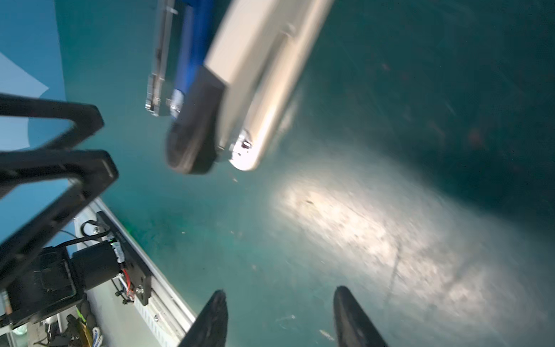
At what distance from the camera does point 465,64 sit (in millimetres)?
109

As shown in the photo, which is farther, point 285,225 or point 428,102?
point 285,225

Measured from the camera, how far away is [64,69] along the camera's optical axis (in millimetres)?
482

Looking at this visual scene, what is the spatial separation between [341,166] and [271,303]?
141 millimetres

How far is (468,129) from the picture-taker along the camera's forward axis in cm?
11.3

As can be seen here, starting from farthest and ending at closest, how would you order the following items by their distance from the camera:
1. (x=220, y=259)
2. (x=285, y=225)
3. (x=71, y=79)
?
(x=71, y=79) → (x=220, y=259) → (x=285, y=225)

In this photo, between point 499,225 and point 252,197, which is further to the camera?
point 252,197

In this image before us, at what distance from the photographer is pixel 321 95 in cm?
15.4

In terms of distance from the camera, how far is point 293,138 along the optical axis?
0.171 meters

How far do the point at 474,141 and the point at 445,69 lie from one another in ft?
0.115

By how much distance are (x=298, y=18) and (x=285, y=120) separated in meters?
0.061

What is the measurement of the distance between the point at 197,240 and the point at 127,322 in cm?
37.1

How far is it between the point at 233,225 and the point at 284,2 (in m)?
0.177

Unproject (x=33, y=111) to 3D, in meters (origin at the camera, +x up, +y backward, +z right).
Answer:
(0.033, -0.135, -0.140)

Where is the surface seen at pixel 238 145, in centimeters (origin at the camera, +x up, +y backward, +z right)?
(2.3, -20.4, -3.3)

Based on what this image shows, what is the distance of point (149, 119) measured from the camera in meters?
0.299

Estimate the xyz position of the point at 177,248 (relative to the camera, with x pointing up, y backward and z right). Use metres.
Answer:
(-0.091, -0.315, -0.131)

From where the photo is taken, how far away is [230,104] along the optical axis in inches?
5.45

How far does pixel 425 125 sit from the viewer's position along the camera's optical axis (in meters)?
0.123

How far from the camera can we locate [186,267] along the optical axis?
30.9cm

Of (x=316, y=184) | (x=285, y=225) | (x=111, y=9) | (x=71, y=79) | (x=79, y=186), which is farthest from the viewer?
(x=71, y=79)

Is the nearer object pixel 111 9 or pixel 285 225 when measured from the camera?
pixel 285 225
